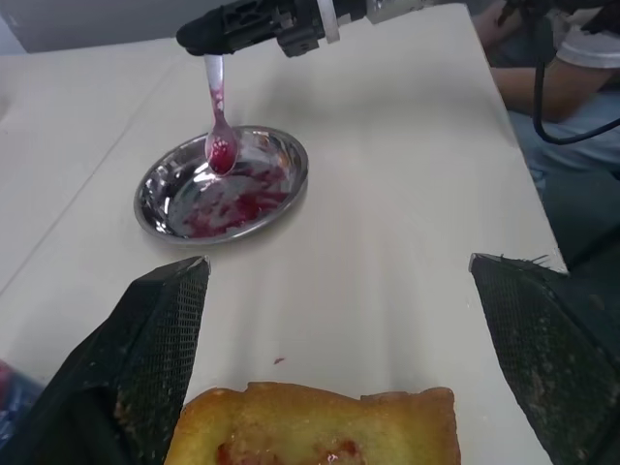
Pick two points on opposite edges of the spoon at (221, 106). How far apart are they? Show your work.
Actual span ≈ 9.5 cm
Endpoints: (221, 55), (221, 174)
Apparent span = 174 - 55 = 119 px
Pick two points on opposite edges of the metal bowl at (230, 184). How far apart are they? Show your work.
Actual span ≈ 13.8 cm
Endpoints: (134, 206), (307, 167)
Apparent span = sqrt((307 - 134)^2 + (206 - 167)^2) = 177 px
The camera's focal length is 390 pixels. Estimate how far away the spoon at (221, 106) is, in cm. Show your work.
Depth = focal length * actual span / apparent span = 390 * 9.5 / 119 = 31.1 cm
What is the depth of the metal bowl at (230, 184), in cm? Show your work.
Depth = focal length * actual span / apparent span = 390 * 13.8 / 177 = 30.4 cm
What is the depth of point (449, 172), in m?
0.30
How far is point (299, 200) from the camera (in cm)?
30.8
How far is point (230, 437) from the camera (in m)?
0.18
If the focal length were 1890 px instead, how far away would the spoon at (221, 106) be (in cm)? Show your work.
Depth = focal length * actual span / apparent span = 1890 * 9.5 / 119 = 150.9 cm
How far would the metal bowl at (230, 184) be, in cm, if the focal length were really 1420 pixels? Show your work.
Depth = focal length * actual span / apparent span = 1420 * 13.8 / 177 = 110.7 cm
